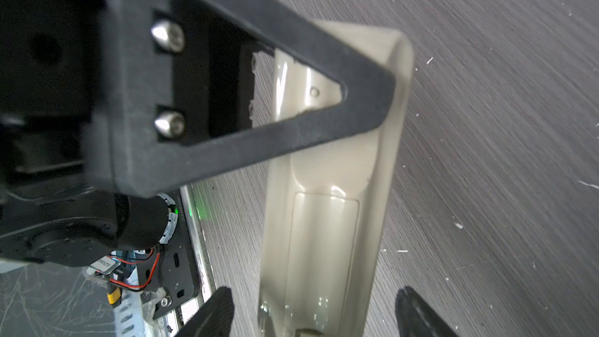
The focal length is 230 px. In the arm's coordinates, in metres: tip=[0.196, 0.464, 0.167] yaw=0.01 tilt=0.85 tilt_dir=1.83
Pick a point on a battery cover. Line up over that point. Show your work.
Battery cover: pixel (325, 242)
Spot straight below the gripper: (312, 298)
Gap right in the image ≈ 0.009 m
Gap up in the image ≈ 0.020 m
Image right, in the arm's axes = (cos(yaw), sin(yaw)) = (cos(0.01), sin(0.01)) = (1.000, 0.010)
Image up, in the arm's axes = (-sin(yaw), cos(yaw)) = (-0.010, 1.000)
Move = gap right * image right + gap up * image up = 0.009 * (1.000, 0.010) + 0.020 * (-0.010, 1.000) = (0.009, 0.020) m
Target = tip + move = (0.196, 0.464) + (0.009, 0.020) = (0.205, 0.484) m
Length of the move = sqrt(0.009^2 + 0.020^2) = 0.022 m
Lined up already (within 0.02 m)? 0.022 >= 0.02, so no
